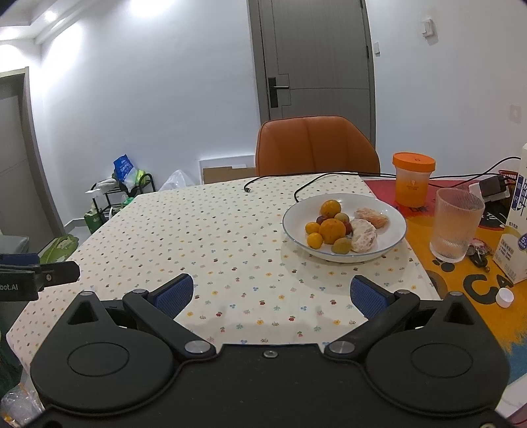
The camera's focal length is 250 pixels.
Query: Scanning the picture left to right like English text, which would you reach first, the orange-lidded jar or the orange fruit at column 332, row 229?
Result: The orange fruit.
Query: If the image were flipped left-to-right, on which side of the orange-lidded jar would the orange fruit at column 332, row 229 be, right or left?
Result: Right.
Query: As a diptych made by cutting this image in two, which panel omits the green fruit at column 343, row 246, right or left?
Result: Left.
